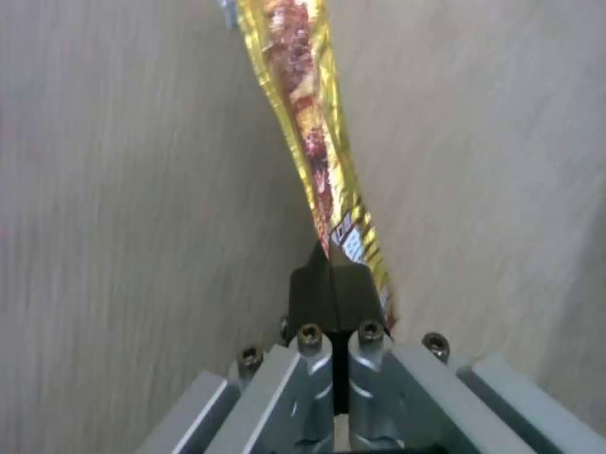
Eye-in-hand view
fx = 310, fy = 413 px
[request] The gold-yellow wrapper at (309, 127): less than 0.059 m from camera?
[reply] no
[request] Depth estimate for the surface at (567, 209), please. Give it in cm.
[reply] approximately 25.8 cm
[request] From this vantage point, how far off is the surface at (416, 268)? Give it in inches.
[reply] approximately 7.3 in
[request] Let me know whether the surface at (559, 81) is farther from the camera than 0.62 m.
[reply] no
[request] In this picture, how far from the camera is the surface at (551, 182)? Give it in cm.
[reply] approximately 25.9 cm
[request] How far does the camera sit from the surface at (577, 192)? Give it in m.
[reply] approximately 0.270 m
